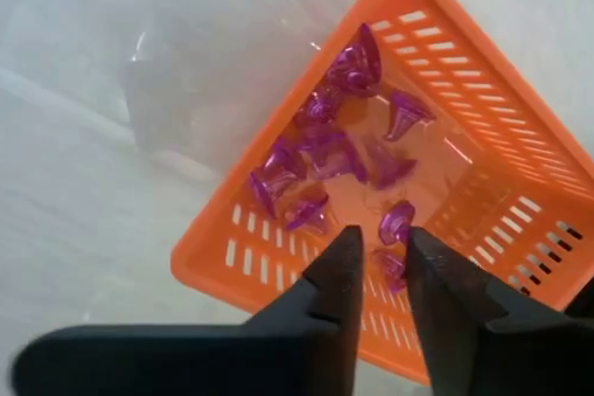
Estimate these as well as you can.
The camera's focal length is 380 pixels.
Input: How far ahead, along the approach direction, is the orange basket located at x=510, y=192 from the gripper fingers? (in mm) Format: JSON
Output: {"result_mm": 92}
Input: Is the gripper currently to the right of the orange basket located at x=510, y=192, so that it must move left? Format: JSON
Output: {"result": false}
